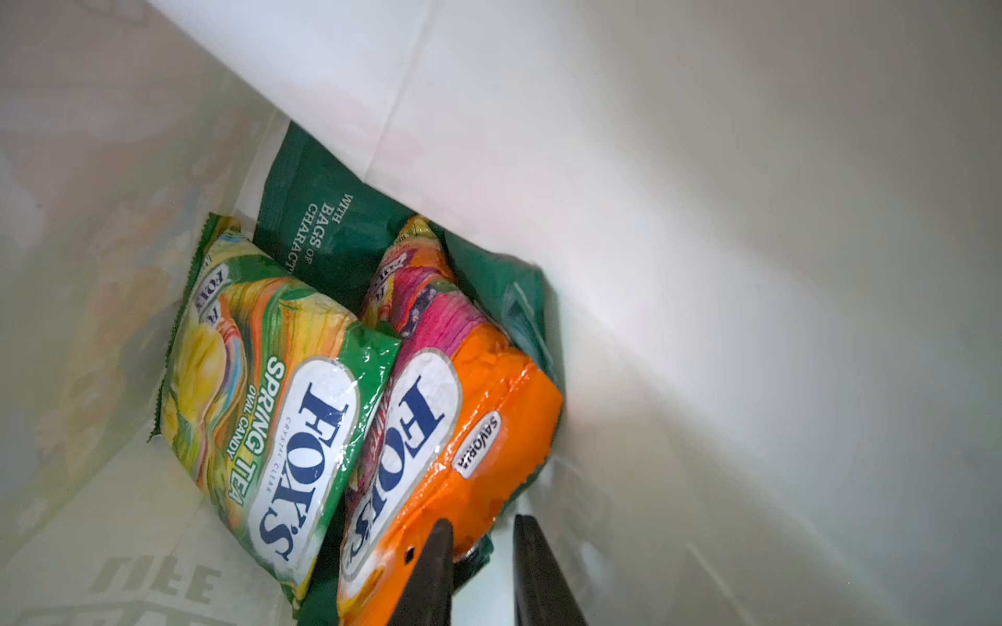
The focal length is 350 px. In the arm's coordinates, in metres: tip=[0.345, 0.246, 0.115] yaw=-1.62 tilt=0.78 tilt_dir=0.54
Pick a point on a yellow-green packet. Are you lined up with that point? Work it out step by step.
Yellow-green packet: pixel (261, 378)
Going straight down, the gripper lands at: (516, 509)
Gap right in the image ≈ -0.119 m
Gap up in the image ≈ 0.043 m
Image right, in the arm's axes = (cos(yaw), sin(yaw)) = (cos(-1.62), sin(-1.62)) = (-0.049, -0.999)
Image up, in the arm's axes = (-sin(yaw), cos(yaw)) = (0.999, -0.049)
Move = gap right × image right + gap up × image up = -0.119 × (-0.049, -0.999) + 0.043 × (0.999, -0.049) = (0.049, 0.117) m
New position = tip + move = (0.345, 0.246) + (0.049, 0.117) = (0.394, 0.363) m
Length of the move = √(0.049² + 0.117²) = 0.127 m
Lined up (within 0.02 m)? 0.127 ≥ 0.02, so no
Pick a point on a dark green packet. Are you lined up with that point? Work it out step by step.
Dark green packet: pixel (324, 227)
Going straight down, the gripper lands at: (516, 509)
Gap right in the image ≈ -0.118 m
Gap up in the image ≈ 0.122 m
Image right, in the arm's axes = (cos(yaw), sin(yaw)) = (cos(-1.62), sin(-1.62)) = (-0.049, -0.999)
Image up, in the arm's axes = (-sin(yaw), cos(yaw)) = (0.999, -0.049)
Move = gap right × image right + gap up × image up = -0.118 × (-0.049, -0.999) + 0.122 × (0.999, -0.049) = (0.128, 0.112) m
New position = tip + move = (0.345, 0.246) + (0.128, 0.112) = (0.473, 0.358) m
Length of the move = √(0.128² + 0.112²) = 0.170 m
Lined up (within 0.02 m)? 0.170 ≥ 0.02, so no
